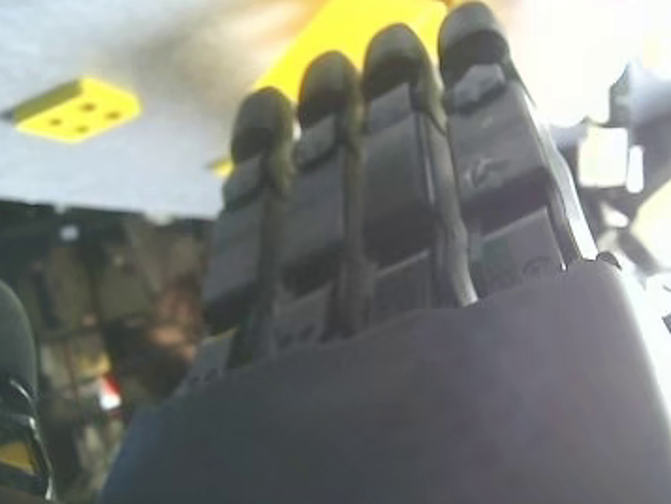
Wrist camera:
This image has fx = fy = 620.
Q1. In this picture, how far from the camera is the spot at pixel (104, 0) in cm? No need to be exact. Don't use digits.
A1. Twenty-one centimetres

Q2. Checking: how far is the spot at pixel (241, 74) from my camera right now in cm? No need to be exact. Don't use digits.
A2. Thirty centimetres

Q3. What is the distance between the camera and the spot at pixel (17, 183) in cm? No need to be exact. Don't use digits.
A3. Thirty-four centimetres

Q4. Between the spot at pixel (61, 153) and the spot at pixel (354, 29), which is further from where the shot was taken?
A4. The spot at pixel (61, 153)

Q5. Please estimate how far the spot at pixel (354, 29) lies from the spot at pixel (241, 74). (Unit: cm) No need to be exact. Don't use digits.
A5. Nine centimetres

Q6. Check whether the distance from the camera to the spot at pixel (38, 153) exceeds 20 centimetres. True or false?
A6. True

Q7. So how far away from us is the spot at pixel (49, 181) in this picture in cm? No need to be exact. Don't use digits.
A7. Thirty-six centimetres

